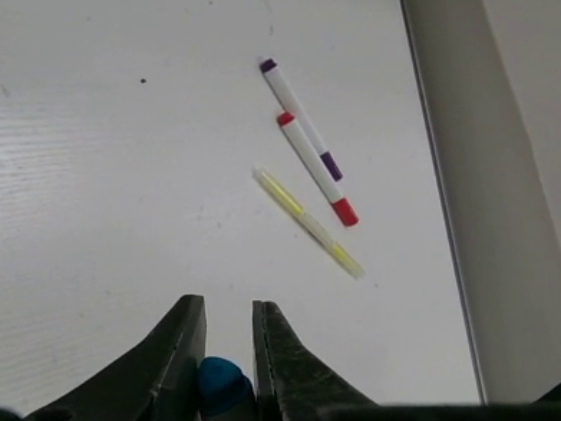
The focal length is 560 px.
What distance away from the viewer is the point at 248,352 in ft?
1.303

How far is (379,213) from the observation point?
0.568 m

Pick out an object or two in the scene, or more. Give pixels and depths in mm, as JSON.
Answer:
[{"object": "bench", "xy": [2, 183], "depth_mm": 284}, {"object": "red-tipped marker", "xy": [317, 170], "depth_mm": 489}, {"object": "purple-tipped marker", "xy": [299, 124], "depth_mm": 475}, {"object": "yellow pen", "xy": [306, 221], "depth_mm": 470}]

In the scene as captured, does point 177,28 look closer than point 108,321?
No

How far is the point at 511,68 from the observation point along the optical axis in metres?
0.663

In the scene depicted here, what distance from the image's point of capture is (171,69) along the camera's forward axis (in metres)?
0.389

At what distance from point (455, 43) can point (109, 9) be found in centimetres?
48.4

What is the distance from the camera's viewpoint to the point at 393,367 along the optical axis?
54.3cm

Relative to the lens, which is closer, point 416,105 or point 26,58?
point 26,58

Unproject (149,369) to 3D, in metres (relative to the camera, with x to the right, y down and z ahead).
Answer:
(-0.022, 0.027, 0.092)

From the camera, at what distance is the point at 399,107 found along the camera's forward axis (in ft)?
2.106

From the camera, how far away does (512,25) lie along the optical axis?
0.655m

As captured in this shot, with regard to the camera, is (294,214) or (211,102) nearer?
(211,102)

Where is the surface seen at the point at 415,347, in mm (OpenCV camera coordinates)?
(139, 142, 581)

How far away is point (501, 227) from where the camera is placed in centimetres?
70.6

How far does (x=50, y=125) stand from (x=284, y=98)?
0.214m

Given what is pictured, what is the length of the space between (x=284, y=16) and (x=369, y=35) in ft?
0.480

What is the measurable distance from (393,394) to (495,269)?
0.263m
